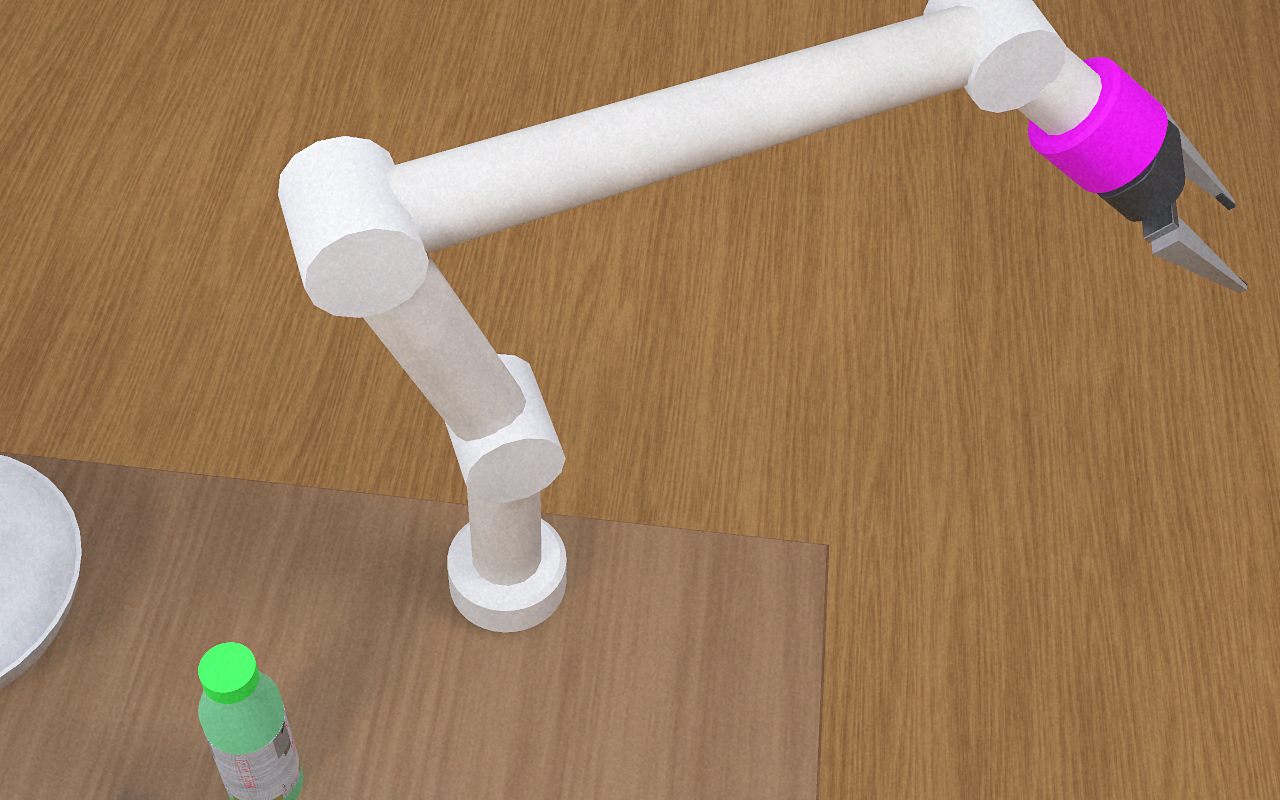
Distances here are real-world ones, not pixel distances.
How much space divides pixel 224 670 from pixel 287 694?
0.156 m

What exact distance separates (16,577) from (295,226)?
1.414ft

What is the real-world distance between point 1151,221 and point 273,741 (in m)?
0.599

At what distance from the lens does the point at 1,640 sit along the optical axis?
3.329 ft

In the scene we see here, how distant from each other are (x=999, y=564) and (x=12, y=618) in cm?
132.3

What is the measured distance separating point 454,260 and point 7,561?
4.306 feet

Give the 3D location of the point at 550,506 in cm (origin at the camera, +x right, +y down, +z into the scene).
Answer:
(-11.5, 13.7, 205.8)

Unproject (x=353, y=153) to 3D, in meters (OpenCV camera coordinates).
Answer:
(-0.135, -0.116, 0.754)

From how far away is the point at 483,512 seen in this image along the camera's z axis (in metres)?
0.959

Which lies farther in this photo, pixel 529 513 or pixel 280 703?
pixel 529 513

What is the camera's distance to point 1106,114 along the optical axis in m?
0.924

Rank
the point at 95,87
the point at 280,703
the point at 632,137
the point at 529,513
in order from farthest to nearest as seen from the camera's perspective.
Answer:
the point at 95,87 → the point at 529,513 → the point at 280,703 → the point at 632,137

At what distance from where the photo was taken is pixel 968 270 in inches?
92.25

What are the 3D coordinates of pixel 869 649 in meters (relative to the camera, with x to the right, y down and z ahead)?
(0.279, 0.303, 1.948)

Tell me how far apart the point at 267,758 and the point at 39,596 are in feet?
0.753

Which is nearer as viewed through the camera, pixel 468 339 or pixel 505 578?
pixel 468 339

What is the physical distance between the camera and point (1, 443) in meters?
2.084

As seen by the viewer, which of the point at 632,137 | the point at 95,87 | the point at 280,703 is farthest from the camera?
the point at 95,87

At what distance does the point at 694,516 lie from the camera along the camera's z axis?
2057mm

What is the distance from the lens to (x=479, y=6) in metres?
2.669

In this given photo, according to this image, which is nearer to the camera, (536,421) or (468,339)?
(468,339)

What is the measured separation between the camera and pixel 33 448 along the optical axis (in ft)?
6.827

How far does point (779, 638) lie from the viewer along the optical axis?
1.043 metres
